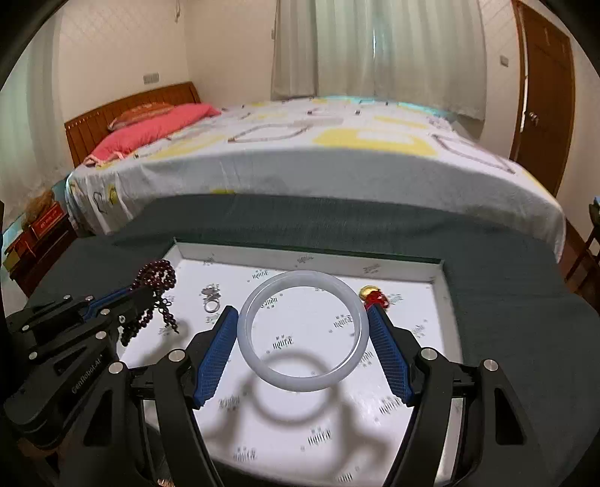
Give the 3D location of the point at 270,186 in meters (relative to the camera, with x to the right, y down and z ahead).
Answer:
(-0.066, -0.132, 0.454)

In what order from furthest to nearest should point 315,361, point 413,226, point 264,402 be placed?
point 413,226 > point 315,361 > point 264,402

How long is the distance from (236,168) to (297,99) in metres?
1.458

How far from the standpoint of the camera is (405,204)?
0.377m

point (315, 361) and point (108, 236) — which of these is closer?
point (315, 361)

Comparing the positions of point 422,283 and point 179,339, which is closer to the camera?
point 179,339

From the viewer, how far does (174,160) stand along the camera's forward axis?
51.0cm

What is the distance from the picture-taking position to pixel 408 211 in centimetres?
36.3

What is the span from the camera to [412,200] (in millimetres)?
382

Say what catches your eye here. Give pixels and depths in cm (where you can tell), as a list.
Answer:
- tray [375, 260]: 23.1 cm
- silver ring [211, 298]
- beads [159, 275]: 15.9 cm
- white jade bangle [259, 363]

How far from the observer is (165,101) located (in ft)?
4.457

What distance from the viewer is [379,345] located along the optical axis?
0.317 feet

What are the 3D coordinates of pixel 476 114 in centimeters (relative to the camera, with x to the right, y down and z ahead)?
(129.9, -102.5, 112.2)

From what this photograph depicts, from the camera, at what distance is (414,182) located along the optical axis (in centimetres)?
36.8

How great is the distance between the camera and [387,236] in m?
0.319

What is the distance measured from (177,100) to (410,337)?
7.443 feet

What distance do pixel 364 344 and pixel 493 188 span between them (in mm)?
430

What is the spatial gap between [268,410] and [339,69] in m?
1.824
